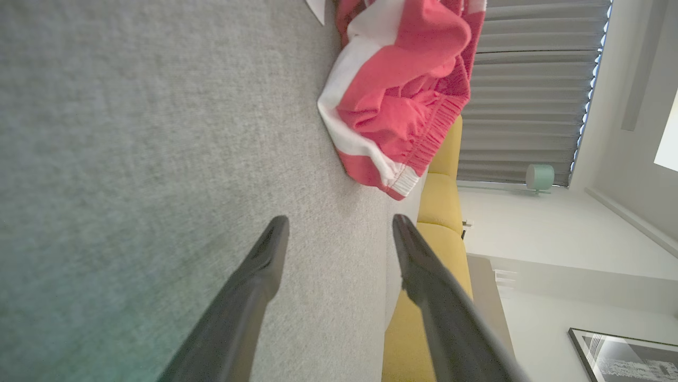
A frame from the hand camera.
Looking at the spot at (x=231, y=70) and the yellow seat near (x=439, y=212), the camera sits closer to the spot at (x=231, y=70).
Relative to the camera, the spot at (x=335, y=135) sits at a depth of 0.16 meters.
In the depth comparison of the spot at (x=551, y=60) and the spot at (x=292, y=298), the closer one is the spot at (x=292, y=298).
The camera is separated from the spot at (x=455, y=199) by 2.20 meters.
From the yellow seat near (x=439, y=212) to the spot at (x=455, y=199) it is 0.43 meters.
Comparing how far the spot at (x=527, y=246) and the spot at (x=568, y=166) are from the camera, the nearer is the spot at (x=527, y=246).
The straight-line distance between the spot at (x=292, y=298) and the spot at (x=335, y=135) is 0.10 meters.
